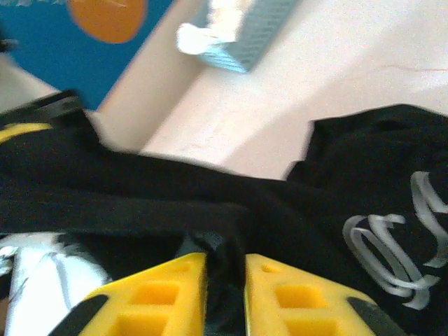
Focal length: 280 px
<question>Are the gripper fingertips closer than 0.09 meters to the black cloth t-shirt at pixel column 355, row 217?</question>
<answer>no</answer>
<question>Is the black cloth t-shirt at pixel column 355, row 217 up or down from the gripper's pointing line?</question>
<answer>down</answer>
